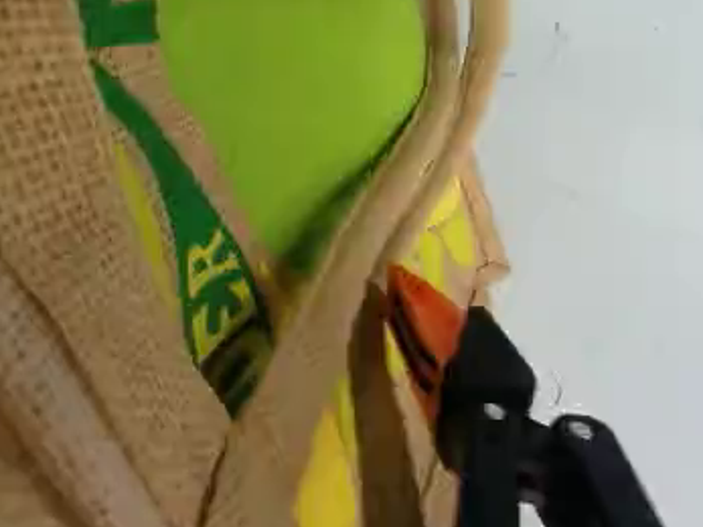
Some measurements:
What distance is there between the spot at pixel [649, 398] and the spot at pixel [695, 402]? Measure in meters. 0.041 m
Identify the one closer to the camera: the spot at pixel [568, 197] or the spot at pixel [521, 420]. The spot at pixel [521, 420]
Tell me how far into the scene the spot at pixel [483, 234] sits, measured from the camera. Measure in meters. 0.343 m
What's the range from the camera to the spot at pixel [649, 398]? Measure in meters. 0.454 m
